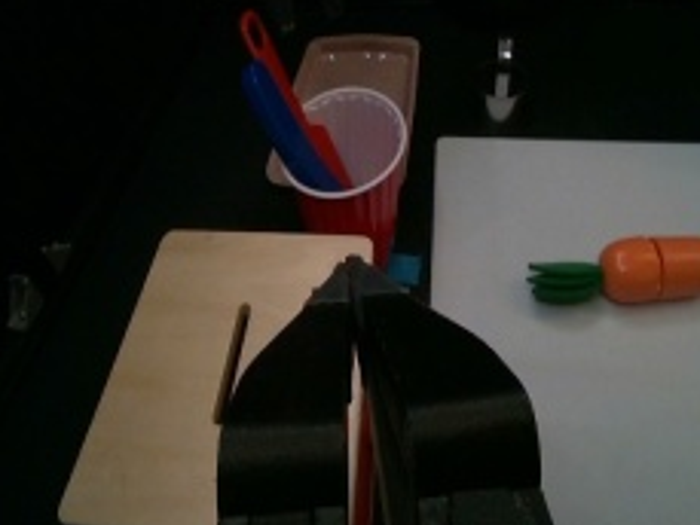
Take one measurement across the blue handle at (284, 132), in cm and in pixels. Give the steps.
Real size ≈ 2.1 cm
Endpoints: (273, 140), (299, 123)
Size in the image = √((299 − 273)² + (140 − 123)²) = 31 px
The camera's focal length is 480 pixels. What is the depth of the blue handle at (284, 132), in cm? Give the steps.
Distance = focal length × real size ÷ size in the image = 480 × 2.1 ÷ 31 = 32.5 cm
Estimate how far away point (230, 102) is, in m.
0.58
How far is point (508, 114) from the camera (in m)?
0.50
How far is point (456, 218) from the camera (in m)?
0.44
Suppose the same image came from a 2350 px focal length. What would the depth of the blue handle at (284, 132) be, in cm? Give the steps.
Distance = focal length × real size ÷ size in the image = 2350 × 2.1 ÷ 31 = 159.2 cm
